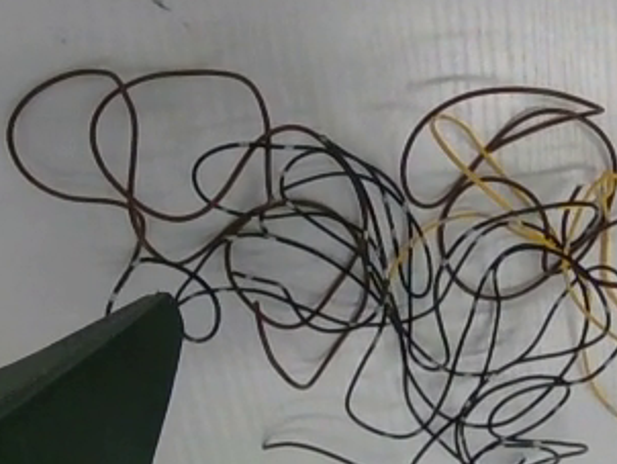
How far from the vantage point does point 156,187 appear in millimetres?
279

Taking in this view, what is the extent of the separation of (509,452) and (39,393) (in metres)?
0.237

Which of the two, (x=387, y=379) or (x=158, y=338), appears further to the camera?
(x=387, y=379)

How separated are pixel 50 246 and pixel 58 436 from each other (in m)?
0.187

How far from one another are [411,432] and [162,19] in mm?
171

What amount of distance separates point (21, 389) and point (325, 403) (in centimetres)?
20.3

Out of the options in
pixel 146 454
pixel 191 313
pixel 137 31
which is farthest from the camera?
pixel 191 313

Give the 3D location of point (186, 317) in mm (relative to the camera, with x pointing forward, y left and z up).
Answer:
(290, 42, -30)

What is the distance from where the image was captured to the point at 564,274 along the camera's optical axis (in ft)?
0.936

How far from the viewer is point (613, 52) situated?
26.7 cm

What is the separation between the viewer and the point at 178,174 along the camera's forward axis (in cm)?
27.8

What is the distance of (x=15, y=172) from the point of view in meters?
0.278

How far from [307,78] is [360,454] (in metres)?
0.140

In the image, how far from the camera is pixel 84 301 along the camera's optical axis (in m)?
0.288

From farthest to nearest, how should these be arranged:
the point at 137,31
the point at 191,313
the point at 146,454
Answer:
the point at 191,313 > the point at 137,31 > the point at 146,454

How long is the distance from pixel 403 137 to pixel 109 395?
0.174 meters

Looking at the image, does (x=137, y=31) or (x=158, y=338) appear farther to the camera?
(x=137, y=31)

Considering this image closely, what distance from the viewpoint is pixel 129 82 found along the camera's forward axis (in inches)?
10.67

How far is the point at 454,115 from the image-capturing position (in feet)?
0.895

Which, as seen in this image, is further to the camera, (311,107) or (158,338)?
(311,107)

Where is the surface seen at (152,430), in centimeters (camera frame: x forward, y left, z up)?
(14.1, 2.6, -3.3)

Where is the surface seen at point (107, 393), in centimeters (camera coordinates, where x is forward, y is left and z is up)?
(12.2, 2.9, -2.3)

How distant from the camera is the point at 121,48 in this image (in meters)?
0.269
